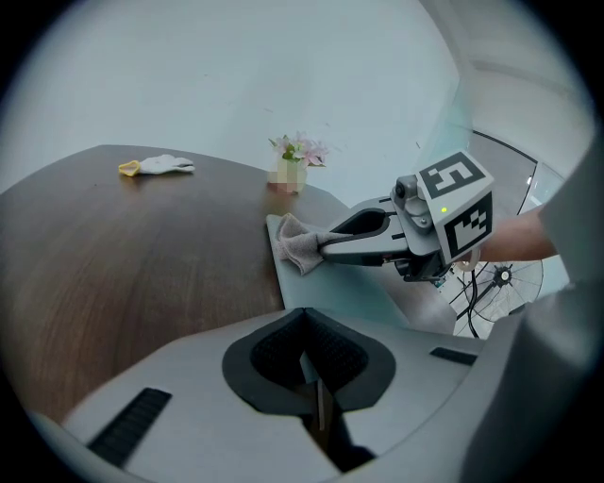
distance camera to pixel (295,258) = 16.0 cm
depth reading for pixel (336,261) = 17.5 cm
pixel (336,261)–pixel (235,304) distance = 12.2 cm
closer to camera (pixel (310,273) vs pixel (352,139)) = pixel (310,273)
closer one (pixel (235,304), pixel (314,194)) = pixel (235,304)
